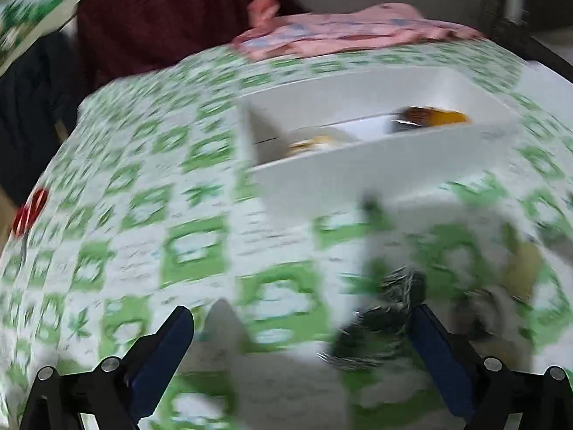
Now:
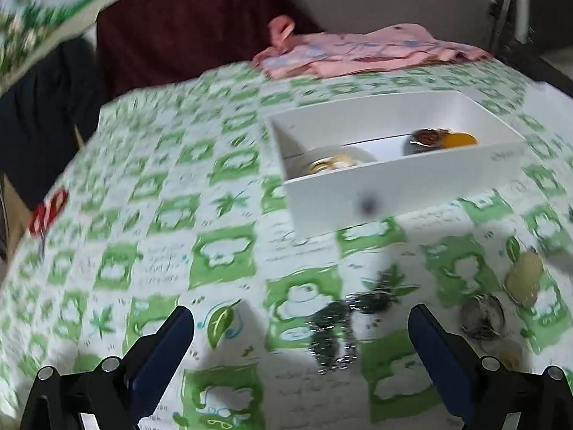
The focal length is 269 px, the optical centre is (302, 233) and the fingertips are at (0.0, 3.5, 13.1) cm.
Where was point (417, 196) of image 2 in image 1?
[402, 180]
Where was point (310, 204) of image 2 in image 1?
[285, 191]
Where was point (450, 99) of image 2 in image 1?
[439, 75]
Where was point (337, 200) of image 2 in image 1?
[314, 186]
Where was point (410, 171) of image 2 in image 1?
[395, 152]
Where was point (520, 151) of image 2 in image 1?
[514, 131]
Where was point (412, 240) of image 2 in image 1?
[397, 229]
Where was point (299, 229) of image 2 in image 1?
[273, 219]
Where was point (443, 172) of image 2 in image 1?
[431, 152]
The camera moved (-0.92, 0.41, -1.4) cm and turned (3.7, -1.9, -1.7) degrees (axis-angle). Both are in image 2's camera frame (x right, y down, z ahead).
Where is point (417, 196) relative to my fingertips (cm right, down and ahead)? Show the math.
Same point in image 1: (402, 180)
Lens distortion: small
With the camera's turn undone = (402, 180) rotated by (-3.7, 1.9, 1.7) degrees = (412, 200)
Parallax in x = 412 - 417 = -5 px, too small to triangulate
Depth by eye ≈ 15.9 cm
Right of the camera ≈ 7.3 cm
Down from the camera ≈ -2.3 cm
Offset = (right, down, depth) - fingertips = (7.3, -2.3, 15.9) - (0.0, 3.5, 13.1) = (7.3, -5.8, 2.8) cm
Would closing now pinch that exact spot? no
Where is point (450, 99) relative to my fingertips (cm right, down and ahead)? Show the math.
Same point in image 1: (439, 75)
Lens distortion: too large to triangulate
Depth by eye ≈ 20.4 cm
Right of the camera ≈ 14.1 cm
Down from the camera ≈ -12.8 cm
Offset = (right, down, depth) - fingertips = (14.1, -12.8, 20.4) - (0.0, 3.5, 13.1) = (14.1, -16.3, 7.3) cm
Would closing now pinch that exact spot? no
